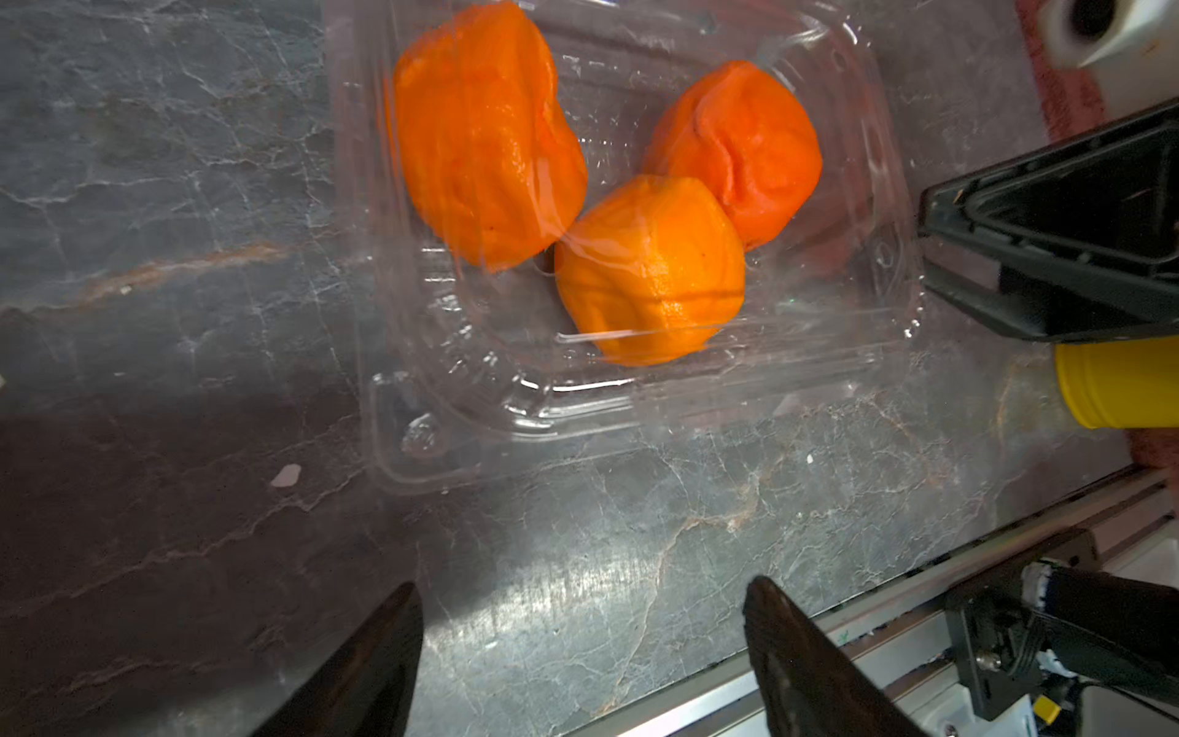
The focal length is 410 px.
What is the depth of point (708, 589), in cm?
20.1
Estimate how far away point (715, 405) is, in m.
0.219
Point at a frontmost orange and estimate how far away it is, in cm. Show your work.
Pixel: (653, 254)
Endpoints: (576, 323), (730, 222)
Apparent size = √((730 − 576)² + (323 − 222)²) = 184 px
True size ≈ 6.8 cm
Distance from the camera = focal length × true size / apparent size = 410 × 6.8 / 184 = 15.2 cm
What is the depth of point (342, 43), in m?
0.171
